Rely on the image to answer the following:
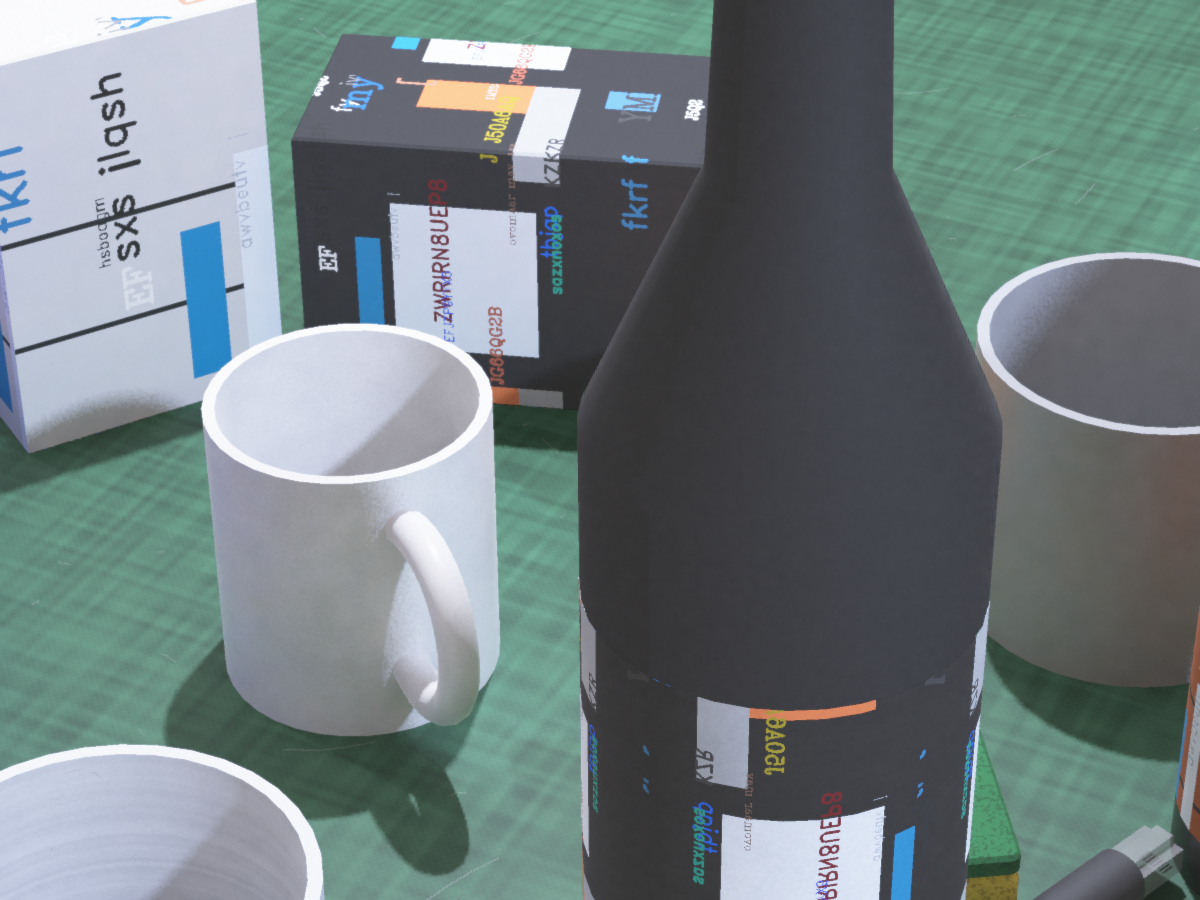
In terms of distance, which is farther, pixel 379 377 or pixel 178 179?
pixel 178 179

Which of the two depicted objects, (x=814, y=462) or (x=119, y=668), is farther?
(x=119, y=668)

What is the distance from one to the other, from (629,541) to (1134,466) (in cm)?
24.4

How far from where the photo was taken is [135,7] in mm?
828

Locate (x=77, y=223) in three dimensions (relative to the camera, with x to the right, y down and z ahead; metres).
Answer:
(-0.143, -0.062, 0.838)

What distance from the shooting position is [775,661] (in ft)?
1.74

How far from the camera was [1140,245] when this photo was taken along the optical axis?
96.1 cm

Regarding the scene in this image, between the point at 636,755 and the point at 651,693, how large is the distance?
0.02 metres

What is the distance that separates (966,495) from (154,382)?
401 millimetres

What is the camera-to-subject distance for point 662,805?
1.831 ft

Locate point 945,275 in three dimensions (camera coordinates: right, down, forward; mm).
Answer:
(107, -54, 946)

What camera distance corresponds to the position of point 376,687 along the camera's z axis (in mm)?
756

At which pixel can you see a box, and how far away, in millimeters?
(494, 196), 848 millimeters

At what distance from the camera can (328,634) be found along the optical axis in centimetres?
74.7

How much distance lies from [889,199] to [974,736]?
0.374ft

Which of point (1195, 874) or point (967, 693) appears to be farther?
point (1195, 874)

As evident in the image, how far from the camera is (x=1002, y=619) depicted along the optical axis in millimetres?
789

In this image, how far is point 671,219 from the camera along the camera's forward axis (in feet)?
2.77
